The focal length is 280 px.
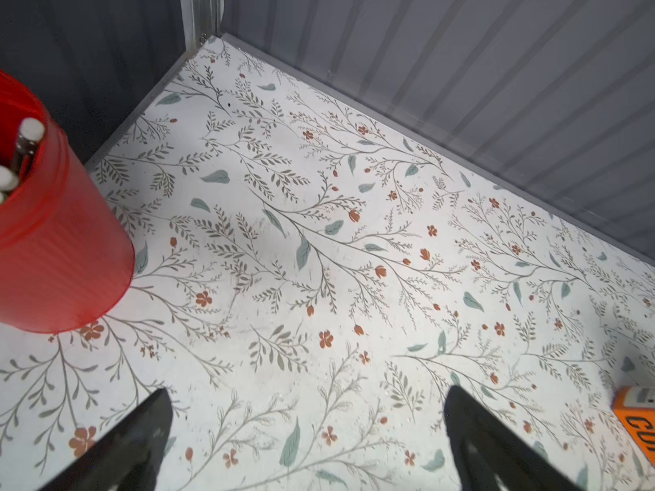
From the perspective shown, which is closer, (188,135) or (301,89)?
(188,135)

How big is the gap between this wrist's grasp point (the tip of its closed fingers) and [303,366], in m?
0.186

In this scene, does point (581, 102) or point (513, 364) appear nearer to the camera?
point (513, 364)

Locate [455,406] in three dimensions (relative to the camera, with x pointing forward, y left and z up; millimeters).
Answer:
(91, -40, -48)

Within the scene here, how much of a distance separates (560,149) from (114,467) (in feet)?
2.002

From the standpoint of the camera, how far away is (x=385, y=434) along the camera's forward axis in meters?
0.272

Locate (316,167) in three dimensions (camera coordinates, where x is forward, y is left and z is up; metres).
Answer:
(0.369, 0.016, 0.097)

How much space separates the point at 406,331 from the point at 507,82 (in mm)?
356

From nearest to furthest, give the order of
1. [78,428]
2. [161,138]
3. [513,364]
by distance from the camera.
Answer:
[78,428] → [161,138] → [513,364]

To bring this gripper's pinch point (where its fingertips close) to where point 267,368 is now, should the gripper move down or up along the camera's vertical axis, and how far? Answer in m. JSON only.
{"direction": "down", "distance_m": 0.057}

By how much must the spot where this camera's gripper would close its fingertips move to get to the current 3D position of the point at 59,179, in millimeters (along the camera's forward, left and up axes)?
(33, 125, 81)

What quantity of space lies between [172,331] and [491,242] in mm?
431

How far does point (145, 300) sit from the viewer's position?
0.241 metres

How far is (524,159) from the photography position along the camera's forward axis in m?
0.494

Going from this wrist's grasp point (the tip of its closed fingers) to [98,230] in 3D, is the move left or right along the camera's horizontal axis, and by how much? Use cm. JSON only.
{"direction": "left", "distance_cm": 14.6}

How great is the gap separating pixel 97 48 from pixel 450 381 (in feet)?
1.647

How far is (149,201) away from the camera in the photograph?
0.904ft

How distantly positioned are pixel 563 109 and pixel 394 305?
365 mm

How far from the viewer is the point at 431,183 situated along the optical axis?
43.3 cm

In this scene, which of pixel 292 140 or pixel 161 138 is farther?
pixel 292 140

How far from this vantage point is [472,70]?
0.406 metres

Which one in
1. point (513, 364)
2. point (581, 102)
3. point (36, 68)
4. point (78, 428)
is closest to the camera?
point (78, 428)

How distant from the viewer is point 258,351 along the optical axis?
0.260m

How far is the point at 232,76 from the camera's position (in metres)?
0.378

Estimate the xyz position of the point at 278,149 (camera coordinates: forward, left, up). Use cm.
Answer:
(35.8, 6.6, 11.7)

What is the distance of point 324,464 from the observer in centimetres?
24.4

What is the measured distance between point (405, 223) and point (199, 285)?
0.269 metres
